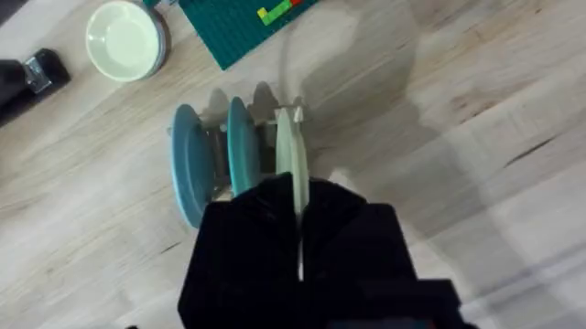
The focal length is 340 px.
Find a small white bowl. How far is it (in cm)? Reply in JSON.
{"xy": [124, 35], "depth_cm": 34.8}
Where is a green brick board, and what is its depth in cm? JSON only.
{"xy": [233, 31], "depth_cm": 34.3}
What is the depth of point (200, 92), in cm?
36.3
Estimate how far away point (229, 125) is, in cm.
25.5
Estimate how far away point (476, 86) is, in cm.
32.5
